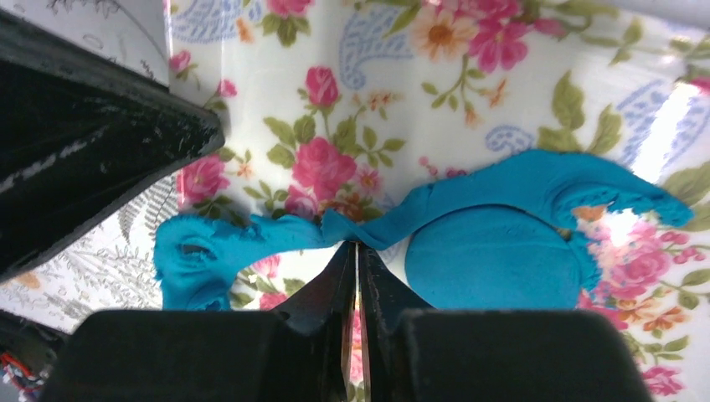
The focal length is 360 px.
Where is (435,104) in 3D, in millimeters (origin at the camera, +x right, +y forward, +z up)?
(24, 114, 32)

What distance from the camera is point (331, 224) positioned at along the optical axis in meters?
0.145

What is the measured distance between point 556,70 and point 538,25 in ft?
0.044

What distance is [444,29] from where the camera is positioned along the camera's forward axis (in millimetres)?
104

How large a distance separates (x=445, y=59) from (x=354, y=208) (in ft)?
0.207

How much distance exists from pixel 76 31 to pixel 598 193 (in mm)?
198

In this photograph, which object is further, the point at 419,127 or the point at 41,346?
the point at 41,346

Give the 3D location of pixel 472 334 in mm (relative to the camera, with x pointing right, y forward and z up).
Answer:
(10, 32, -12)

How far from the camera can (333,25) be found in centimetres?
11.2

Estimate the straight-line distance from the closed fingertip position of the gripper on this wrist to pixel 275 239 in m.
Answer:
0.035

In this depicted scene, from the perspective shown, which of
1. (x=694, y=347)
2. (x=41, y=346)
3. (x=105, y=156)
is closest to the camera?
(x=105, y=156)

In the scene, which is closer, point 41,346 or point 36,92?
point 36,92

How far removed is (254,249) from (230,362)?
5.25 inches

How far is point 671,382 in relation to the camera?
14.1 centimetres

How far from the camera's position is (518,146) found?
113 mm

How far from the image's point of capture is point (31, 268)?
0.096 m

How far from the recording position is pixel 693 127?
98 millimetres

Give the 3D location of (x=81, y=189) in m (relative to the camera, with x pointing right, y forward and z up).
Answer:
(-0.081, 0.105, 0.005)

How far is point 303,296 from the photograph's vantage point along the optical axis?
0.291 ft

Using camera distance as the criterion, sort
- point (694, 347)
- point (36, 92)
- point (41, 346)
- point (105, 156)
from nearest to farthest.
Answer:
point (36, 92), point (105, 156), point (694, 347), point (41, 346)

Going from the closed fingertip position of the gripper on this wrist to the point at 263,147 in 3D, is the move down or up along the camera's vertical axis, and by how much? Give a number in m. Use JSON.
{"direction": "up", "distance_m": 0.041}

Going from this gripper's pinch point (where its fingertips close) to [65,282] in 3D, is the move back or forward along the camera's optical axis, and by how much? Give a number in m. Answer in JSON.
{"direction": "forward", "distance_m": 0.101}

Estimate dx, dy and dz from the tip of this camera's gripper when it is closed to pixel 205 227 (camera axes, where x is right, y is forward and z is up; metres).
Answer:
(-0.063, 0.001, 0.009)

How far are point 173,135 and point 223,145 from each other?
21mm

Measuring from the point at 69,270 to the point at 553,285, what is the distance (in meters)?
0.286

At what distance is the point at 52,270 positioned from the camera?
0.246 meters

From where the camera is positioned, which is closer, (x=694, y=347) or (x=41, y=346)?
(x=694, y=347)
